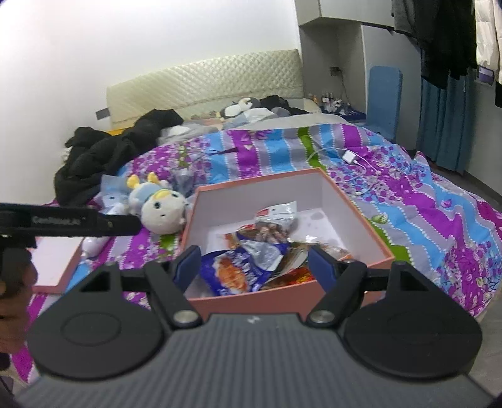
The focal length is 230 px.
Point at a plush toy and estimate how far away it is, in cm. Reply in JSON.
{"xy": [231, 109], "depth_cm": 164.7}
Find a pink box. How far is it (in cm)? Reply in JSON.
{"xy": [227, 206], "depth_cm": 58.5}
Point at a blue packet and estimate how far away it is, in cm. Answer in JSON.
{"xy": [243, 269], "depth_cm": 38.9}
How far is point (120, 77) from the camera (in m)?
1.739
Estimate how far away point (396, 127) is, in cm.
146.4
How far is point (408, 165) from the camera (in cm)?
70.1
